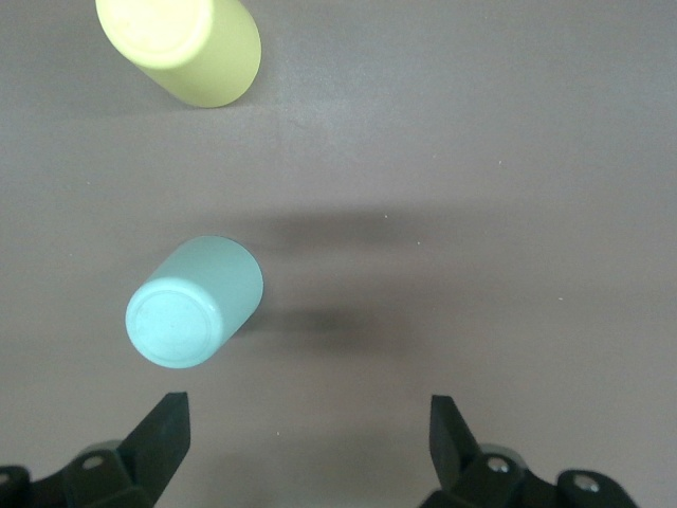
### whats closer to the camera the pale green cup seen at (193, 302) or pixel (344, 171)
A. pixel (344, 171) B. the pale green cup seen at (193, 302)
B

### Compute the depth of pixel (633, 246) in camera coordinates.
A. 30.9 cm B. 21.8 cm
A

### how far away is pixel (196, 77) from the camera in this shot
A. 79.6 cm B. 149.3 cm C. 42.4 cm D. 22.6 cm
D

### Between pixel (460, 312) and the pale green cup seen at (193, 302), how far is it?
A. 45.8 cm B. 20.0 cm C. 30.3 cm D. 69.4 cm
B

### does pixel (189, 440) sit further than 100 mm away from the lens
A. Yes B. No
A

